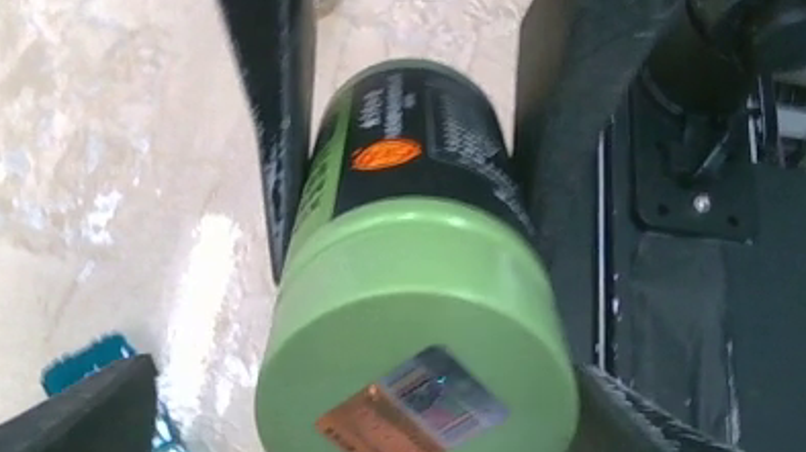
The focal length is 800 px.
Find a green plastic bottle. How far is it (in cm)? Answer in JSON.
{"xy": [418, 403], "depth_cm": 11.8}
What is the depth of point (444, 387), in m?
0.12
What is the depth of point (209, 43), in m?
0.45
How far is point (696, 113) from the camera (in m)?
0.45
